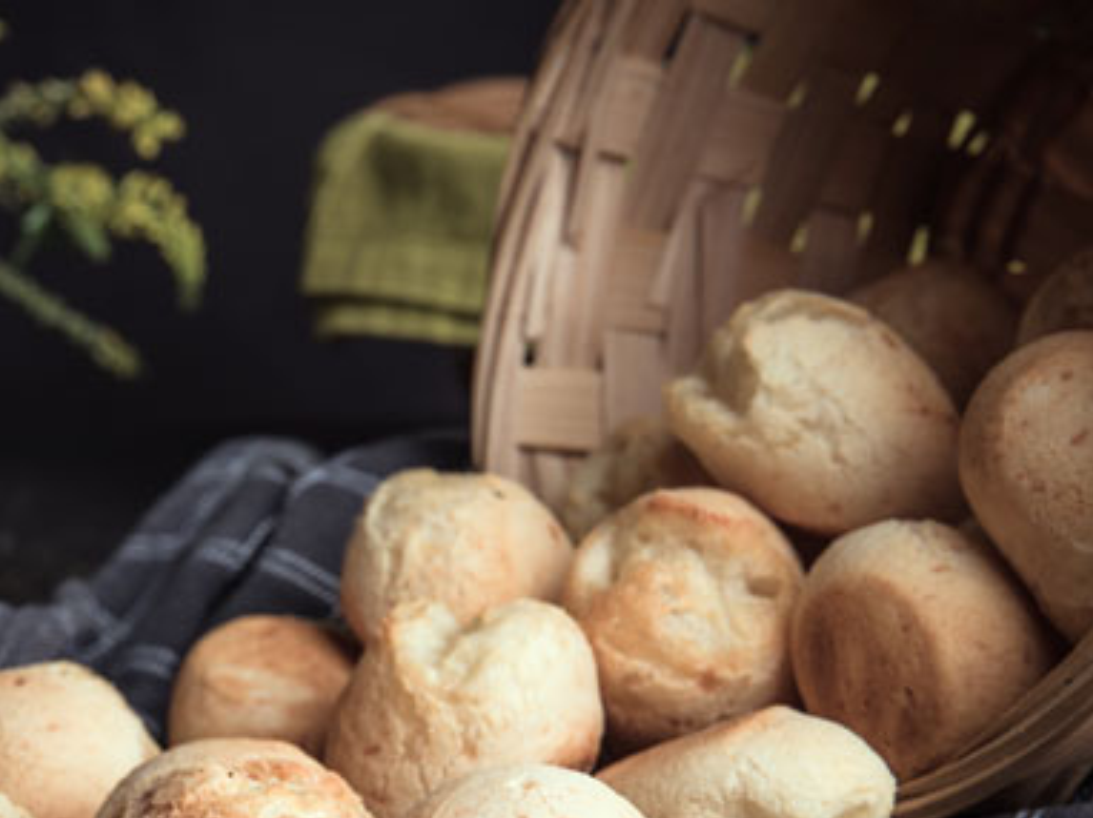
1. Where along the depth axis is the green cloth napkin, counting from the camera?
[A] 24.7 cm [B] 40.4 cm [C] 66.1 cm [D] 15.1 cm
[C] 66.1 cm
2. What's the distance from my viewpoint to point (1008, 587)?
[A] 16.5 cm [B] 83.1 cm [C] 48.4 cm [D] 28.3 cm
[C] 48.4 cm
3. Please compute the straight-line distance between the green cloth napkin at (402, 227) and point (1008, 587).
[A] 21.4 cm [B] 9.9 cm
[A] 21.4 cm
